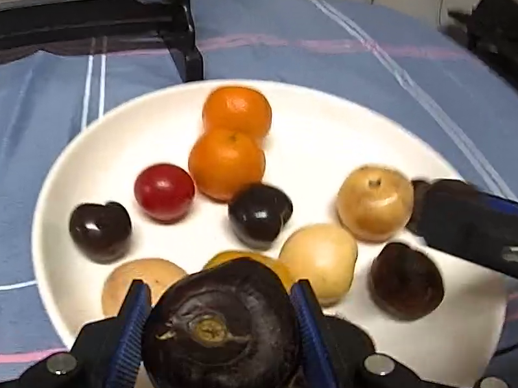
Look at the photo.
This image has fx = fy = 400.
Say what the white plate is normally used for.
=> It is normally used for holding or serving food.
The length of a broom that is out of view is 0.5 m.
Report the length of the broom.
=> 0.5 m
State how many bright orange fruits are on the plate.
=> two
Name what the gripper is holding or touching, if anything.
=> a dark brown round fruit
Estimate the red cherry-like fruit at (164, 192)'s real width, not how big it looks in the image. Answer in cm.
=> about 3.4cm
